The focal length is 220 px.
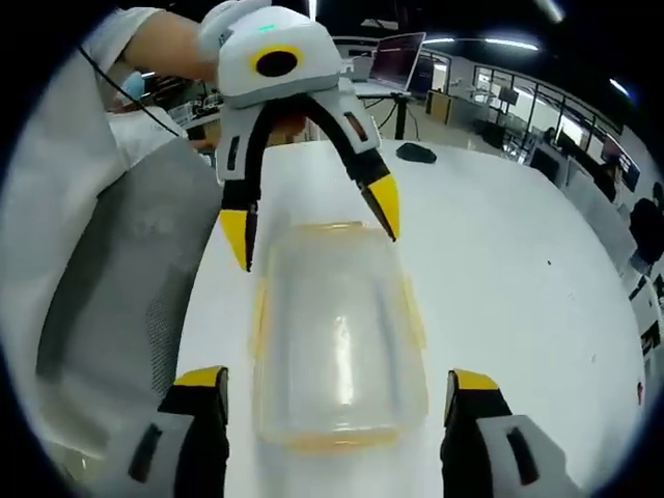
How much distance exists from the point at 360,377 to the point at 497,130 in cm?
539.5

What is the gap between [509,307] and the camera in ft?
0.713

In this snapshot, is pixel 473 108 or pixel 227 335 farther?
pixel 473 108

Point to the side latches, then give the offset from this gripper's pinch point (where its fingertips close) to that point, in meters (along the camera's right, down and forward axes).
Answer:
(256,311), offset (-0.096, -0.003, 0.101)

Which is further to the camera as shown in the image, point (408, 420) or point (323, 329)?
point (323, 329)

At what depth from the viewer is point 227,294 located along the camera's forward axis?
9.56 inches

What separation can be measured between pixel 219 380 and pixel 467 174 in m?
0.601

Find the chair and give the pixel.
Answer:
(113, 270)

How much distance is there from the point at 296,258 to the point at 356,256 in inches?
3.01

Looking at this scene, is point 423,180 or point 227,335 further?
point 423,180

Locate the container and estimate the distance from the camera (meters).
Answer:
(334, 333), 0.213 meters

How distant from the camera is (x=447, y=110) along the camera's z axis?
3.385m

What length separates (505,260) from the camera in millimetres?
268

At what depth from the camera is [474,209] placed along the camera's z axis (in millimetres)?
349

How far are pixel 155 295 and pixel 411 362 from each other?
316 mm

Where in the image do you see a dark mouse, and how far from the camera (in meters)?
(417, 153), 0.458 meters

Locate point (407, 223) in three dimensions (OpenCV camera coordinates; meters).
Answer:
(0.113, -0.063, 0.316)

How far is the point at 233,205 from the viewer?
151 mm

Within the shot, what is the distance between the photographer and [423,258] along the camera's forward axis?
10.72 inches

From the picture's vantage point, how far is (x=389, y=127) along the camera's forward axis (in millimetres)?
2942

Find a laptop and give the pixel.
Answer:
[399, 57]

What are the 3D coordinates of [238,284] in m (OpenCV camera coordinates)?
(-0.118, 0.025, 0.251)
